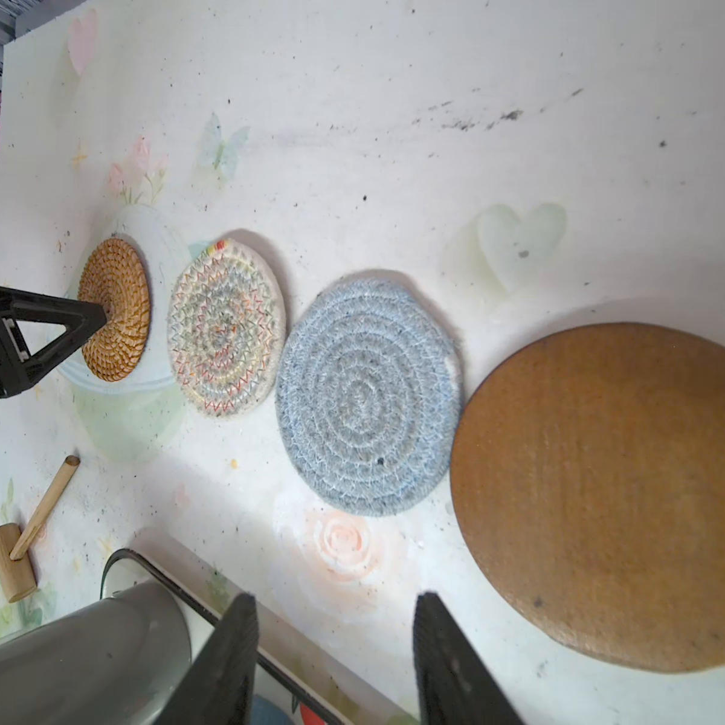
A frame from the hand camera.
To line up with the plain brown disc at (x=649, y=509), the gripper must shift right.
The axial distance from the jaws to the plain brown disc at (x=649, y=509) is 0.04 meters.
